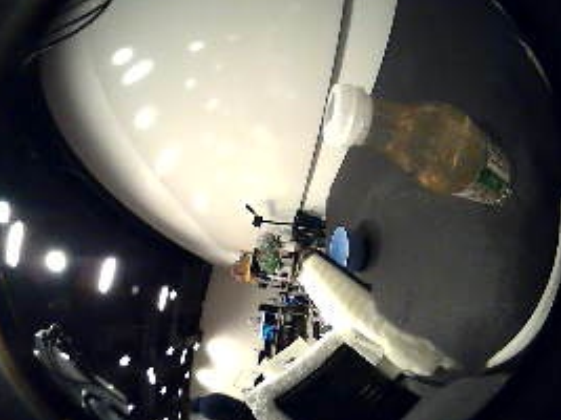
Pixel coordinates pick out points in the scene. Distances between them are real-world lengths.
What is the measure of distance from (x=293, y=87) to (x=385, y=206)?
518 mm

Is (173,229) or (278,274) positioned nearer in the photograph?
(278,274)

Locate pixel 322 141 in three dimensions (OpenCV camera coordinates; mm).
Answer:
(199, -320, 712)

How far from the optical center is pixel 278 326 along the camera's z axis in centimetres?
465.7

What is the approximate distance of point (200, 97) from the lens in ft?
1.887

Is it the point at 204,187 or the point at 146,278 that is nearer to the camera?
the point at 204,187

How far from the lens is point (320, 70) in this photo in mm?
427

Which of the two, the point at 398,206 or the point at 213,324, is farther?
the point at 213,324

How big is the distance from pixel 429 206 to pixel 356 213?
332 millimetres

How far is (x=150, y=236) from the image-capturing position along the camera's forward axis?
11.956 feet

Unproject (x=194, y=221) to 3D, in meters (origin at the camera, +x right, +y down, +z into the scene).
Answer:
(-1.199, 0.177, 2.115)

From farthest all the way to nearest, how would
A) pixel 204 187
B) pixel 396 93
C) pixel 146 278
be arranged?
pixel 146 278
pixel 204 187
pixel 396 93

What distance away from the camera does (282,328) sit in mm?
4670

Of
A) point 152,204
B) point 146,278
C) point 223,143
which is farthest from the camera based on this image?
point 146,278

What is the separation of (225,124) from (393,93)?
0.702m

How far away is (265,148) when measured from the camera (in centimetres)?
80.1

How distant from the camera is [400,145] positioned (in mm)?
81

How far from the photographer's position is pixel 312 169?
905 millimetres

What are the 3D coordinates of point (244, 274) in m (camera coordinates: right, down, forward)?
(-0.593, 1.080, 2.614)

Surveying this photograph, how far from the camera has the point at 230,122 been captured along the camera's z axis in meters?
0.688

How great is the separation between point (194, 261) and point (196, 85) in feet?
21.056

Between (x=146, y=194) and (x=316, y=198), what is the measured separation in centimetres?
205.5

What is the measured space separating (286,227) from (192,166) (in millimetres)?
1018
